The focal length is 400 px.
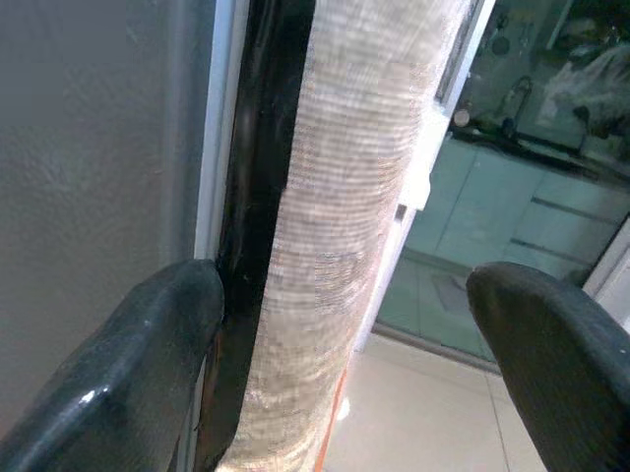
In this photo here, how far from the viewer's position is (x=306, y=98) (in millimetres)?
74

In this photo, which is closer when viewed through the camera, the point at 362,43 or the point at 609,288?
the point at 362,43

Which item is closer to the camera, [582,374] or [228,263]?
[582,374]

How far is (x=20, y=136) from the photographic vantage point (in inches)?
3.70

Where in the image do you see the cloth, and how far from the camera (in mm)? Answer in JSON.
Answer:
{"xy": [335, 198], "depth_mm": 85}

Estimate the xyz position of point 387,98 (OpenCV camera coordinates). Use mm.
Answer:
(14, -28, 78)

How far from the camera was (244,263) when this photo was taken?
0.088 meters

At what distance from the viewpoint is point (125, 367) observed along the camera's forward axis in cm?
5.9

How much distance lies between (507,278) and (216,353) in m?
0.072

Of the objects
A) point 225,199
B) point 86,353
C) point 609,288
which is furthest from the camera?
point 609,288

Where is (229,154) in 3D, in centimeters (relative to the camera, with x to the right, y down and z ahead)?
(-1.8, -1.8, 8.0)

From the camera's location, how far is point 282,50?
0.070m

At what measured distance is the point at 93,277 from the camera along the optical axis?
10.3cm

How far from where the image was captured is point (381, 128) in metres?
0.081

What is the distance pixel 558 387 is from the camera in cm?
6.8

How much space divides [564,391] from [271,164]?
0.066m

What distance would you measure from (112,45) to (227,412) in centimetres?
9.3
